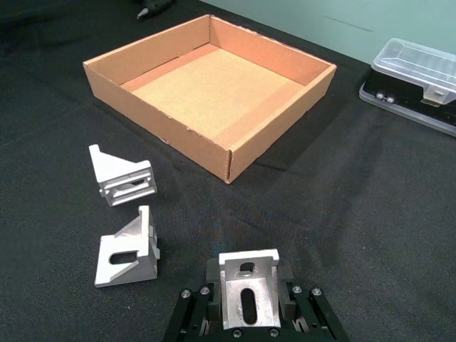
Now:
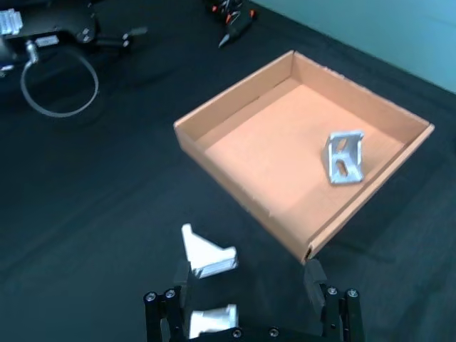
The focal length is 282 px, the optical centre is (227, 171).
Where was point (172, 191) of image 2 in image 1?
[83, 132]
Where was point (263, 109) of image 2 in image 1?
[184, 65]
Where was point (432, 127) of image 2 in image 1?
[334, 66]
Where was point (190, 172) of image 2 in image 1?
[104, 115]
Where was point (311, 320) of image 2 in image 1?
[238, 231]
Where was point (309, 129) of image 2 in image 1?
[229, 80]
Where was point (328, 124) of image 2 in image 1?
[247, 76]
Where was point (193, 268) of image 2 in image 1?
[101, 181]
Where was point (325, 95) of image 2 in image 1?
[242, 55]
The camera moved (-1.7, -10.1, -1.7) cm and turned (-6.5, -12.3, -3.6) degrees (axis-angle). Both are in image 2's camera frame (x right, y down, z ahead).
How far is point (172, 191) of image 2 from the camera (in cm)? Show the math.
In image 1: (83, 132)
Lens distortion: small
With the camera's turn undone = (83, 132) rotated by (6.5, 12.3, 3.6) degrees = (154, 96)
Disparity in y = 96 - 191 = -95 px
Pixels from centre = 96 - 171 = -75 px
Depth = (focal length * move down - pixels from centre * move ahead) / disparity = (282 * (-10.1) - (-75) * (-1.7)) / (-95) = (-2848.2 - 127.5) / (-95) = -2975.7 / (-95) = 31.3 cm
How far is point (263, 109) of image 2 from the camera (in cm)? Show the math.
In image 1: (184, 65)
Lens distortion: small
With the camera's turn undone = (184, 65) rotated by (6.5, 12.3, 3.6) degrees = (252, 27)
Disparity in y = 27 - 109 = -82 px
Pixels from centre = 27 - 171 = -144 px
Depth = (focal length * move down - pixels from centre * move ahead) / disparity = (282 * (-10.1) - (-144) * (-1.7)) / (-82) = (-2848.2 - 244.8) / (-82) = -3093 / (-82) = 37.7 cm
